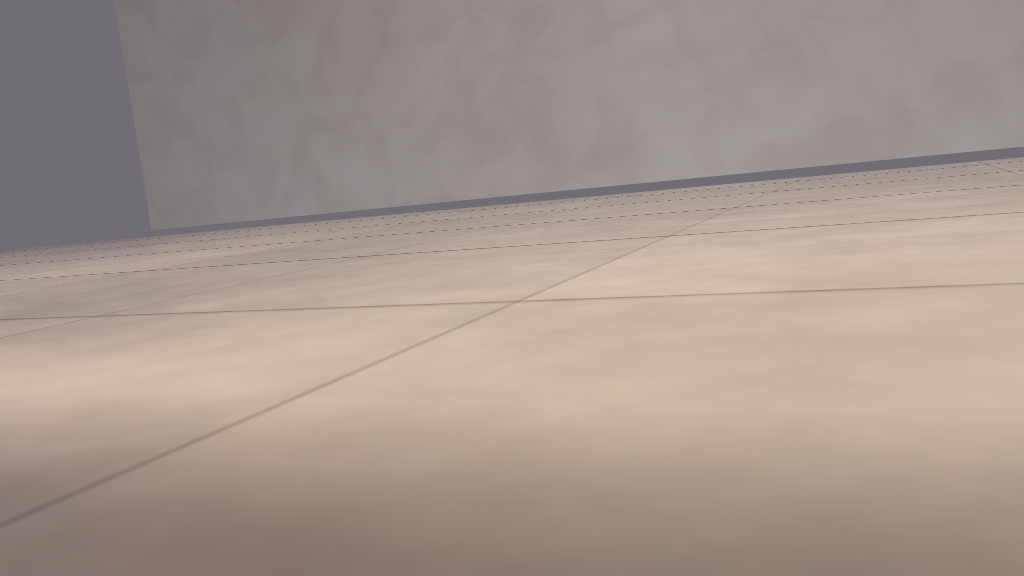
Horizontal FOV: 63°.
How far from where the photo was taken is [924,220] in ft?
3.52

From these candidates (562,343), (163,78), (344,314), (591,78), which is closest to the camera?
(562,343)

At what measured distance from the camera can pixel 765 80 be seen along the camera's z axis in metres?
4.40

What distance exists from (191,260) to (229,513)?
1.72 meters

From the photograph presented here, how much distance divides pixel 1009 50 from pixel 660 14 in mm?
1706

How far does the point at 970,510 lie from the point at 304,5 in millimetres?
5826

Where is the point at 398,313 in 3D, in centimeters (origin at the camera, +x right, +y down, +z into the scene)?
(-10.3, 2.3, 75.3)

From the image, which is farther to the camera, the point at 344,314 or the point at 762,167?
the point at 762,167

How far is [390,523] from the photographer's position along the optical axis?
280mm

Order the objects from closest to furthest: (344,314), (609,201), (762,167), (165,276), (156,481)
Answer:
(156,481), (344,314), (165,276), (609,201), (762,167)

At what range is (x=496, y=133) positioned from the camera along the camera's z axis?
509.5cm

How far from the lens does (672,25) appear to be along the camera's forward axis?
455.2cm

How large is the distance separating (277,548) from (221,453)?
4.92 inches

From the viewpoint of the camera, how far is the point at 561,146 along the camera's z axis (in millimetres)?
4934

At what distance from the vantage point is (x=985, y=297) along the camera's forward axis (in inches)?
21.58

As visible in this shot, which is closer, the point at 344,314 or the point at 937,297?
the point at 937,297

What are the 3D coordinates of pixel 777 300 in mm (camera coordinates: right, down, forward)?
(197, 9, 617)

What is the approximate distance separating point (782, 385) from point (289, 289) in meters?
0.78

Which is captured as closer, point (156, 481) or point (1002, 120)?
point (156, 481)

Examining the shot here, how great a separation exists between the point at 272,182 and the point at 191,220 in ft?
2.78

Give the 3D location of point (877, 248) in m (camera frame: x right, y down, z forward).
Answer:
(0.374, -0.040, 0.849)

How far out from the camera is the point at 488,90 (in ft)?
16.64

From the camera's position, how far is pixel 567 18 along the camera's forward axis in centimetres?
479.1
